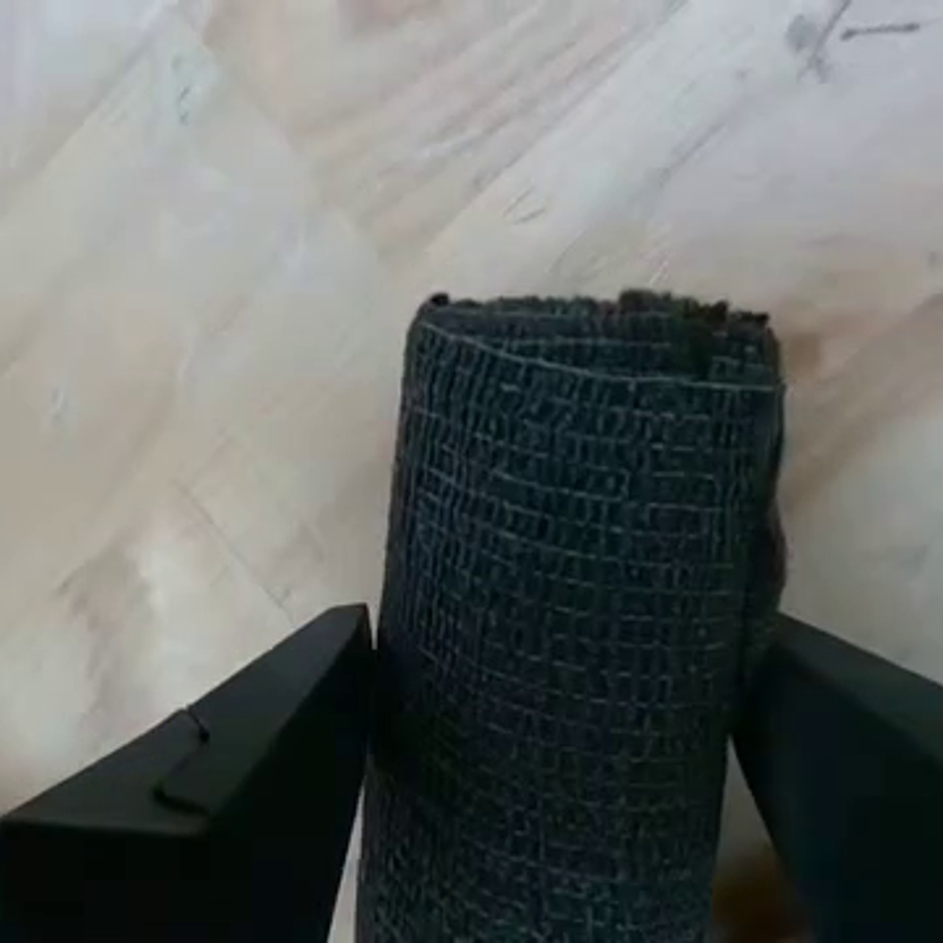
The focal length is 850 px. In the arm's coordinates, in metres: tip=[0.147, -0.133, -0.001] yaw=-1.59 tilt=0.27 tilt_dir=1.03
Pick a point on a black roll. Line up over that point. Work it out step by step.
Black roll: at (580, 603)
Where the gripper would land: (546, 628)
Error right in the picture ≈ 0.007 m
Error up in the picture ≈ 0.012 m
Picture right, in the arm's axes = (cos(yaw), sin(yaw)) = (cos(-1.59), sin(-1.59)) = (-0.019, -1.000)
Picture up, in the arm's axes = (-sin(yaw), cos(yaw)) = (1.000, -0.019)
Move = error right · picture right + error up · picture up = 0.007 · (-0.019, -1.000) + 0.012 · (1.000, -0.019) = (0.012, -0.007) m
Goal = tip + move = (0.147, -0.133) + (0.012, -0.007) = (0.159, -0.140) m
Length of the move = √(0.012² + (-0.007)²) = 0.014 m
Lined up to begin with (within 0.02 m)? 0.014 < 0.02, so yes
